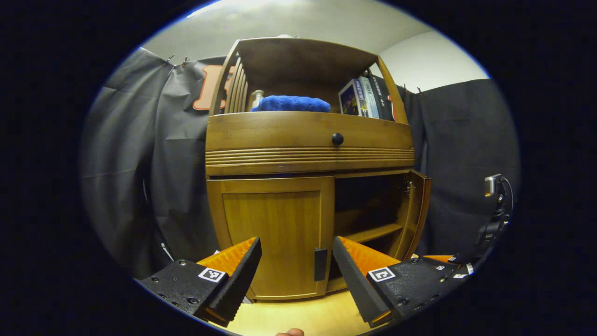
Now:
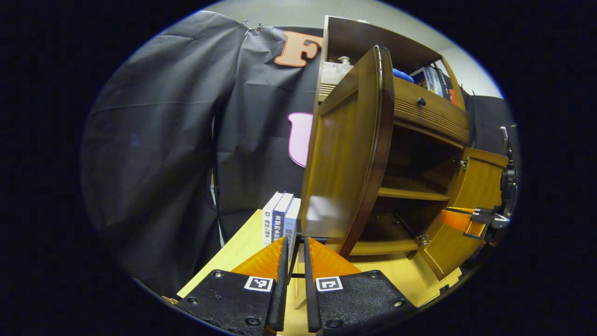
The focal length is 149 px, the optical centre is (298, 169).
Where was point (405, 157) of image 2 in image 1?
[347, 189]
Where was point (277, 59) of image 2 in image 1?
[195, 104]
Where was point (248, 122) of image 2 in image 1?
[174, 182]
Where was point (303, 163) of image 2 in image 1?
hidden
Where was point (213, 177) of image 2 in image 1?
[160, 237]
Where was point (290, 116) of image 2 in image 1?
hidden
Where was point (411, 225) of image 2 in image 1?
hidden
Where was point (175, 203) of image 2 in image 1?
[137, 266]
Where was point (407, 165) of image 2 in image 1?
[352, 197]
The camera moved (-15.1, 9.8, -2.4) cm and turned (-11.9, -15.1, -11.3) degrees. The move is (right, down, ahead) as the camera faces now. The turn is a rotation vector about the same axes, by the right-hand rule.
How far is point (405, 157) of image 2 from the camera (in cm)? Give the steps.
Match in image 1: (347, 189)
Lens distortion: too large to triangulate
Depth by eye ~ 57.2 cm
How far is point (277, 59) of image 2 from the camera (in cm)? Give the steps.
Match in image 1: (195, 104)
Lens distortion: too large to triangulate
Depth by eye ~ 55.8 cm
